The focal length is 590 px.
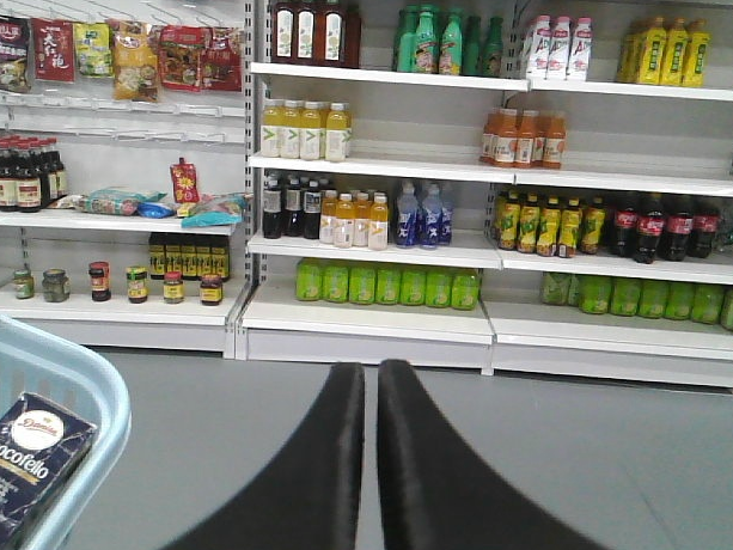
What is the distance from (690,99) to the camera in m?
2.111

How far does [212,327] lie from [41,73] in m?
1.113

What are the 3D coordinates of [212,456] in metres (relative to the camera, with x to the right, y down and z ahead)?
(-0.394, 0.462, 1.533)

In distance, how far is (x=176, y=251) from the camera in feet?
7.227

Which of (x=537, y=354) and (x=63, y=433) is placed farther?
(x=537, y=354)

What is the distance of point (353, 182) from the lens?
2145 millimetres

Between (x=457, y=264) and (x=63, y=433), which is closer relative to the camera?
(x=63, y=433)

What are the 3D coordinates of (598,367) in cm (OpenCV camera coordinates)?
(80.2, 32.1, 207.6)

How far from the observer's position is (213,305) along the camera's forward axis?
214.9 cm

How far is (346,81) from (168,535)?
155.5 cm

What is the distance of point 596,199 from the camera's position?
2.133 m

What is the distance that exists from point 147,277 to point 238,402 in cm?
76.8

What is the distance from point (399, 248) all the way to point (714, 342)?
1148 millimetres

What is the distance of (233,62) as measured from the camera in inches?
83.28

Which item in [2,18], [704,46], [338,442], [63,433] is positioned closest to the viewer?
[338,442]

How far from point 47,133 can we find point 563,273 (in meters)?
2.004

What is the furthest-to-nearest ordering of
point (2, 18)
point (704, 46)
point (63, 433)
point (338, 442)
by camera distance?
point (2, 18) > point (704, 46) > point (63, 433) > point (338, 442)

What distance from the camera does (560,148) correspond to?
2065 millimetres

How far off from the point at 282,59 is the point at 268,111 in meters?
0.174

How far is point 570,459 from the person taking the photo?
5.593 ft

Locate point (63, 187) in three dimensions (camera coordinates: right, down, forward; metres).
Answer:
(-1.123, -0.327, 2.204)

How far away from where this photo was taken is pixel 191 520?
133.6cm
